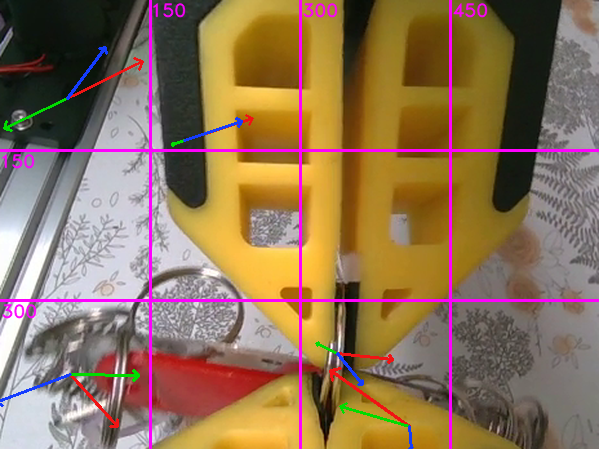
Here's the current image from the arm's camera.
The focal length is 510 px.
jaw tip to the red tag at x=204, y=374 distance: 3 centimeters.
